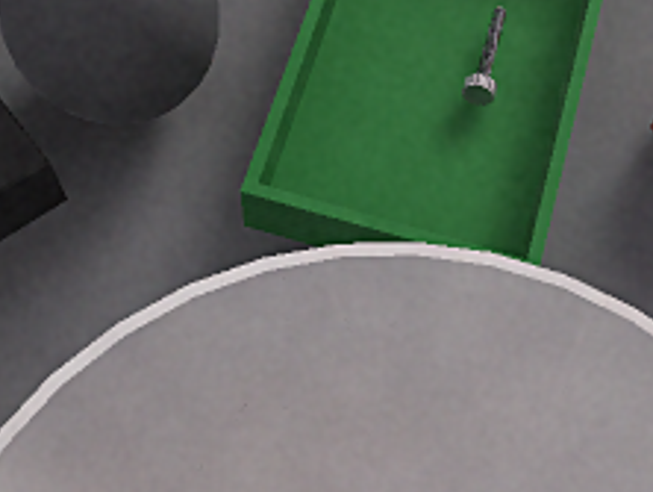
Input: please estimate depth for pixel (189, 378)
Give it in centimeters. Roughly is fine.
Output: Around 21 cm.
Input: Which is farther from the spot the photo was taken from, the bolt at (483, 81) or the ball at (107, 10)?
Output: The bolt.
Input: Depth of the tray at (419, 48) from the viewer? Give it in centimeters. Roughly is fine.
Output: Around 29 cm.
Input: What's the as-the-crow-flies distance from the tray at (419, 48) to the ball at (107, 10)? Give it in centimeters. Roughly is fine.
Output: Around 10 cm.
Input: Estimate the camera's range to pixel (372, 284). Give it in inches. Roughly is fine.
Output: Around 8 in.
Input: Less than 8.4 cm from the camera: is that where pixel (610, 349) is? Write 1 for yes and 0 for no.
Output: 0
